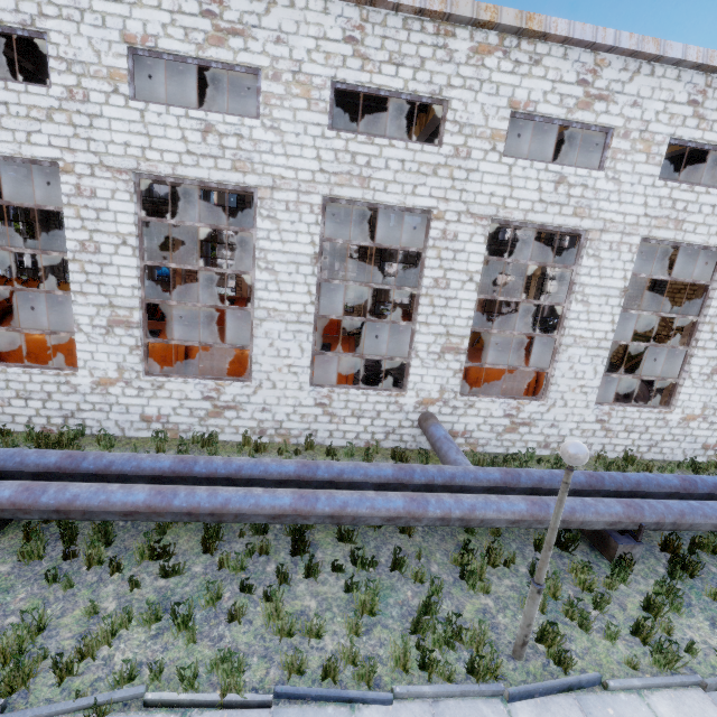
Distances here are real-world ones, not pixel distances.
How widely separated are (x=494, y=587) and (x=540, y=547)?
159 centimetres

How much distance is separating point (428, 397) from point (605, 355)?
562 centimetres

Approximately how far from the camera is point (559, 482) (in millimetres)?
7902

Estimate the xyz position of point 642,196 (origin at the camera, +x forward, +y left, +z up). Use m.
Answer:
(9.85, -7.80, 4.45)

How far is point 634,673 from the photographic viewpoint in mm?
5215

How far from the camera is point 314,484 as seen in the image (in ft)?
23.8

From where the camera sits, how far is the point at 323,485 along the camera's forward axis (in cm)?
729

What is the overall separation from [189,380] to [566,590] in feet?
32.2

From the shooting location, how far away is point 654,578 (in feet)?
23.1

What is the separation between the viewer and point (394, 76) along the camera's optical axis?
28.0 ft

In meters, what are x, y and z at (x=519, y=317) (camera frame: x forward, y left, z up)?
(29.73, -13.33, 3.39)

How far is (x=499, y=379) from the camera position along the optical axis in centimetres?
1400

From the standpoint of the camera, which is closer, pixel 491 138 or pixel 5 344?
pixel 491 138

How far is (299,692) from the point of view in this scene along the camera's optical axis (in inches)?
175

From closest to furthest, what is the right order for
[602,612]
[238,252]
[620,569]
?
[602,612] < [620,569] < [238,252]

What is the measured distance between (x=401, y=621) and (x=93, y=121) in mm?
11941

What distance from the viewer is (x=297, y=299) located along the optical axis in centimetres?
965

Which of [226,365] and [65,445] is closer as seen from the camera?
[65,445]

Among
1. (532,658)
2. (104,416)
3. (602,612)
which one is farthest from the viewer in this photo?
(104,416)

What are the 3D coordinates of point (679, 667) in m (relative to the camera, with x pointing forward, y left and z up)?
(5.27, -4.72, -4.54)

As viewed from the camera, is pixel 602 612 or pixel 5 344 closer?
pixel 602 612

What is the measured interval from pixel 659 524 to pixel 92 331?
1366cm

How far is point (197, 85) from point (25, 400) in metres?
12.4
